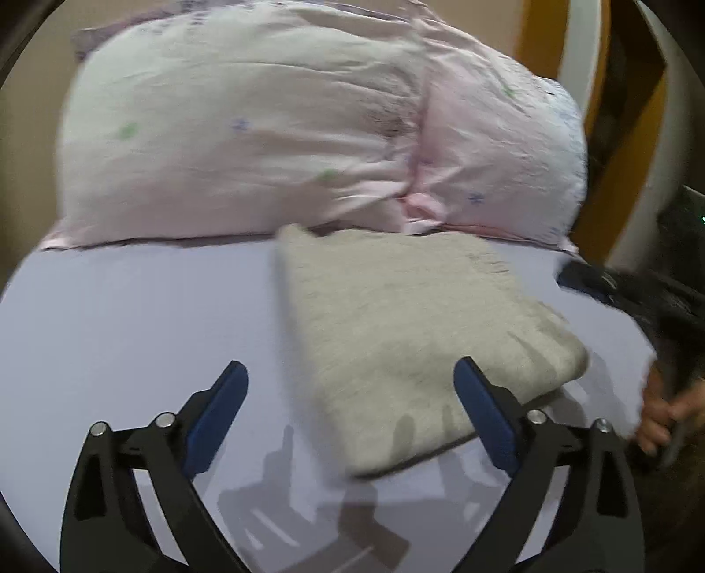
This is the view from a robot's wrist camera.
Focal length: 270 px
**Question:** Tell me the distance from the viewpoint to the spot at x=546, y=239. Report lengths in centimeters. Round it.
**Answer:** The z-distance from the camera to the spot at x=546, y=239 is 46 centimeters.

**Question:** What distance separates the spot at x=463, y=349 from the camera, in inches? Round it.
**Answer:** The spot at x=463, y=349 has a depth from the camera of 6 inches.

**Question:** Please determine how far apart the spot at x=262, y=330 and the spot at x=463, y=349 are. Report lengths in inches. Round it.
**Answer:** The distance of the spot at x=262, y=330 from the spot at x=463, y=349 is about 6 inches.

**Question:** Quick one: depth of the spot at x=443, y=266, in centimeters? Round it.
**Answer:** The range from the camera to the spot at x=443, y=266 is 23 centimeters.

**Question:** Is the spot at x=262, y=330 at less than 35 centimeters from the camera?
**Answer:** yes

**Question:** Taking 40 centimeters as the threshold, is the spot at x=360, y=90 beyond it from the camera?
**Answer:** no

